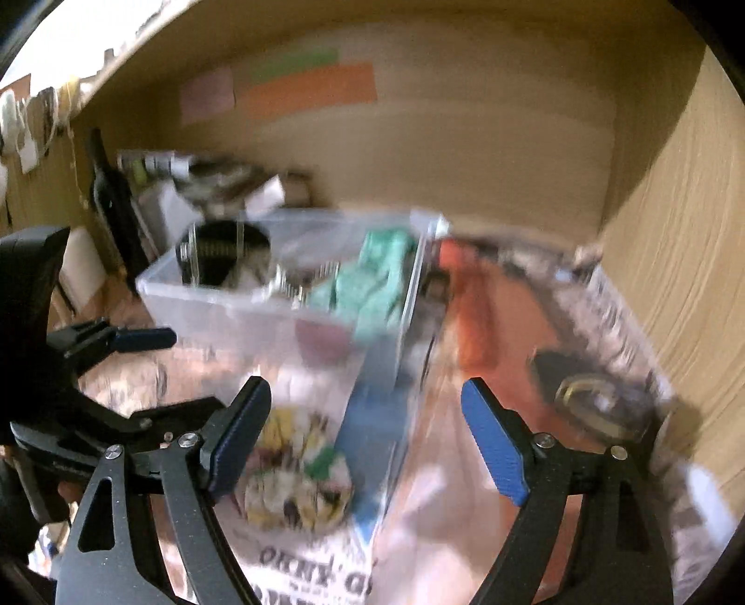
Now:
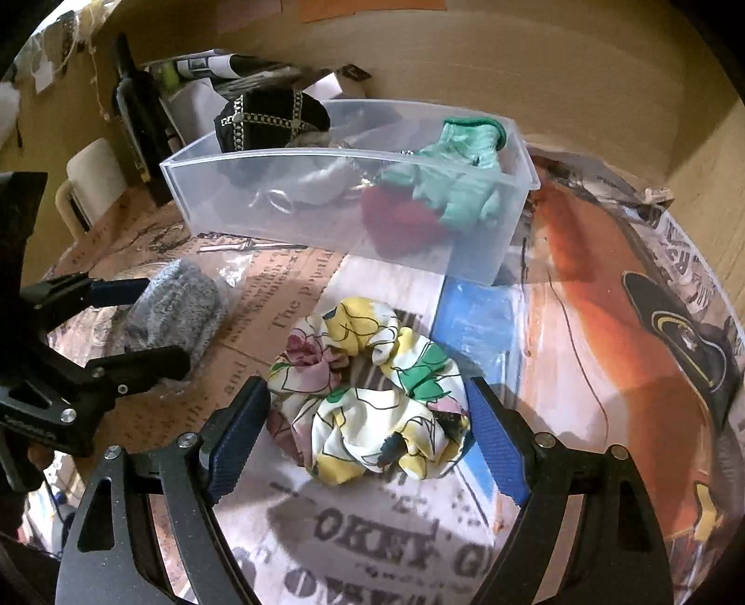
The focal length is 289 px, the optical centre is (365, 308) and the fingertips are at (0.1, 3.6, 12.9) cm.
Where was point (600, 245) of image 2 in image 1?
[512, 327]
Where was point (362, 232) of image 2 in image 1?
[294, 345]
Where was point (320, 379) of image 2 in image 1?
[255, 462]
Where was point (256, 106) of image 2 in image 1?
[206, 236]
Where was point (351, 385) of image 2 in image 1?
[281, 467]
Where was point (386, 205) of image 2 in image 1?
[311, 325]
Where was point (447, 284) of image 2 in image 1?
[355, 390]
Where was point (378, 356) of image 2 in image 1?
[295, 451]
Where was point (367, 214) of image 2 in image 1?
[298, 331]
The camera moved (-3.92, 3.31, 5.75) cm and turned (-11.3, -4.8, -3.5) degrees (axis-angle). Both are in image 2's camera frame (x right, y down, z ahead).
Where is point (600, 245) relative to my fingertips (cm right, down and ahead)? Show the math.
Same point in image 1: (512, 327)
Lens distortion: too large to triangulate
Depth ~ 18.3 cm
Right of the camera ~ 20.3 cm
Down from the camera ~ -5.4 cm
Offset = (right, down, depth) - fingertips = (20.3, -5.4, 18.3) - (0.1, 3.6, 12.9) = (20.2, -9.0, 5.4) cm
Would the fingertips close on that exact spot? no
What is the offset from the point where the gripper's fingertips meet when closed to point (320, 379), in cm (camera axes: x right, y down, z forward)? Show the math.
Same point in image 1: (255, 462)
Lens distortion: too large to triangulate
Depth ~ 11.2 cm
Right of the camera ~ -1.8 cm
Down from the camera ~ 2.9 cm
Offset = (right, down, depth) - fingertips = (-1.8, 2.9, 11.2) - (0.1, 3.6, 12.9) = (-1.9, -0.7, -1.7) cm
Would the fingertips close on that exact spot? maybe
